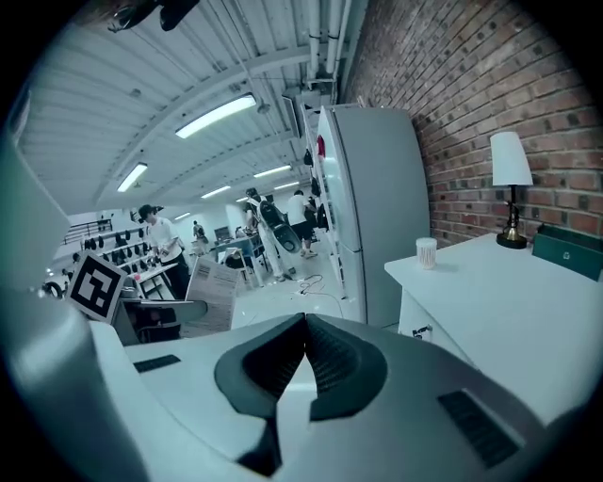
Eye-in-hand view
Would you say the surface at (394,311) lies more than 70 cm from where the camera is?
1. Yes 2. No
1
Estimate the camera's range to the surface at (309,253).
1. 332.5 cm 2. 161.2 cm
1
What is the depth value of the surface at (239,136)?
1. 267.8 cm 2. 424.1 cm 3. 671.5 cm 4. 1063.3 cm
1
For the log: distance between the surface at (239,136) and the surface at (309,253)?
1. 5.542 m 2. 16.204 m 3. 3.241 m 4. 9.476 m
3
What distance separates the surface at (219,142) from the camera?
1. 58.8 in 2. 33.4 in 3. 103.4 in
3
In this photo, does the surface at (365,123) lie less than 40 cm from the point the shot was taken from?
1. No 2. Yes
1
